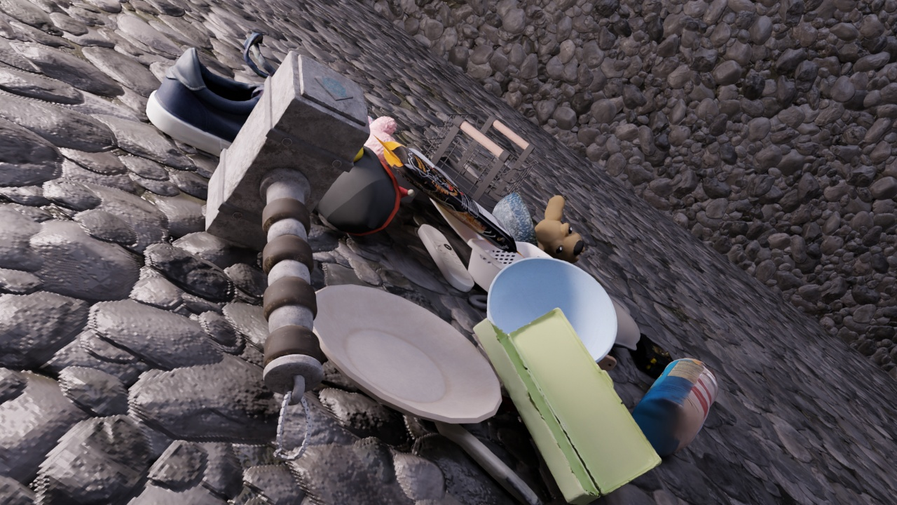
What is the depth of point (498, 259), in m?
0.848
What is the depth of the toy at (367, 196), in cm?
76.5
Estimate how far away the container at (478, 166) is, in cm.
117.1
